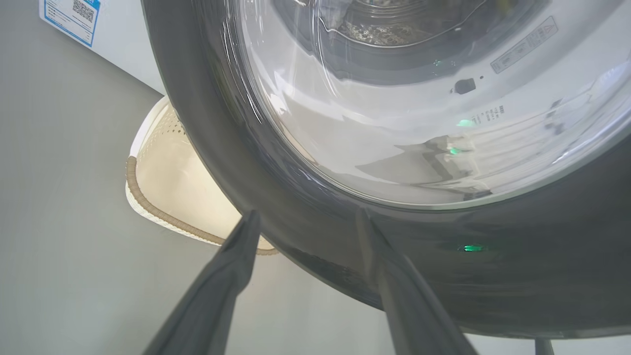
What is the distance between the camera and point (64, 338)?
289mm

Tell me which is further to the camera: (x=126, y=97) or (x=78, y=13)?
(x=126, y=97)

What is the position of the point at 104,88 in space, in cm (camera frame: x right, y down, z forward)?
(-36.7, -14.8, 40.1)

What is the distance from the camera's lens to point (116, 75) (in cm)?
39.9

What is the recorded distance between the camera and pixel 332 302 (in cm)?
67.4

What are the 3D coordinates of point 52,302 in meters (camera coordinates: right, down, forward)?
(-0.345, 0.170, 0.292)

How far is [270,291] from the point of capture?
0.544m

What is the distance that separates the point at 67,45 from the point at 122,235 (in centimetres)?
31.2

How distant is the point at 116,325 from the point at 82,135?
29.6cm

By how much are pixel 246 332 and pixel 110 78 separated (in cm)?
53.7

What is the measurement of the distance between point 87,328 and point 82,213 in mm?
160

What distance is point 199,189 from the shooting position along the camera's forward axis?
19.60 inches

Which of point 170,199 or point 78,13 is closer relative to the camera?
point 78,13

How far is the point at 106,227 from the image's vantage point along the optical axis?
359 mm

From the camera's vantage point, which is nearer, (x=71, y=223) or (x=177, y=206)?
(x=71, y=223)

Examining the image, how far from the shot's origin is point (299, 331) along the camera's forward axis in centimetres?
56.8

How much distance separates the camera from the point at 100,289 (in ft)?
1.091

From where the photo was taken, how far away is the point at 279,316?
21.26 inches

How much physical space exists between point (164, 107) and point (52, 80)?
0.205m

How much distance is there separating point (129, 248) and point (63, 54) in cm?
33.5

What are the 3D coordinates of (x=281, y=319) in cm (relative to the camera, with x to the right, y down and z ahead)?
(-7.6, 33.4, 54.2)
